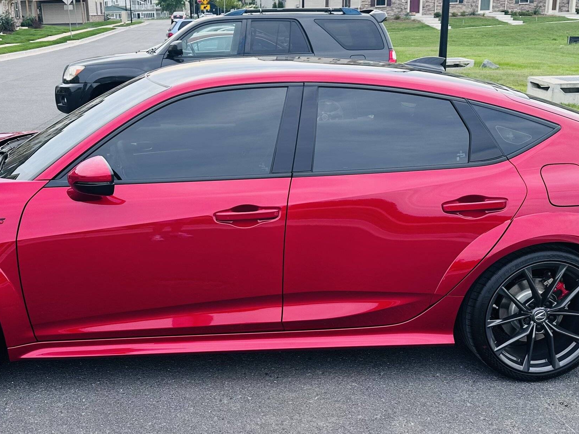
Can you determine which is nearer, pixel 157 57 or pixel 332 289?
pixel 332 289

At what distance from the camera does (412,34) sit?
46136 millimetres

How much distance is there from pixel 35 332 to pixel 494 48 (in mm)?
31945

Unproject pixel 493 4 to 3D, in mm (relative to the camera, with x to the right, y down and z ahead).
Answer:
(16385, -17215, 62349)

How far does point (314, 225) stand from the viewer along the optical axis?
3.41 m

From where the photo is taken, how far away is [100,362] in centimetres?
382

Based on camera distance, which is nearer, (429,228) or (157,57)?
(429,228)

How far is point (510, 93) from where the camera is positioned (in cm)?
400

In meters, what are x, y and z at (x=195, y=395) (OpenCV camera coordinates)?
(-0.44, 0.85, 3.51)

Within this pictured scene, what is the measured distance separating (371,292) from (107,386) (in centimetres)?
135

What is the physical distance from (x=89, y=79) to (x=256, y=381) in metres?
8.13

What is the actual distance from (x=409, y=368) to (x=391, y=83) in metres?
1.44

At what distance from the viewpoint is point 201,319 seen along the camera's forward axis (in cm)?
349

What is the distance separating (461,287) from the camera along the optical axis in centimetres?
363

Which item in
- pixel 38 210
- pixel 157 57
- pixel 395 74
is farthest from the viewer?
pixel 157 57

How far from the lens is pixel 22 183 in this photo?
3.33m

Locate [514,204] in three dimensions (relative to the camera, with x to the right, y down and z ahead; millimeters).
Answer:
(1034, -57, 3562)

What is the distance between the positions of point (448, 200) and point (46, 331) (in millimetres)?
1962

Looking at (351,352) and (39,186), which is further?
(351,352)

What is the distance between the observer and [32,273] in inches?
128

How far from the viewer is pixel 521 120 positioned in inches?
148

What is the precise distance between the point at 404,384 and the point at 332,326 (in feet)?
1.53

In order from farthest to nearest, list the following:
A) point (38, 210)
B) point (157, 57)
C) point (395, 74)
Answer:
point (157, 57) > point (395, 74) > point (38, 210)
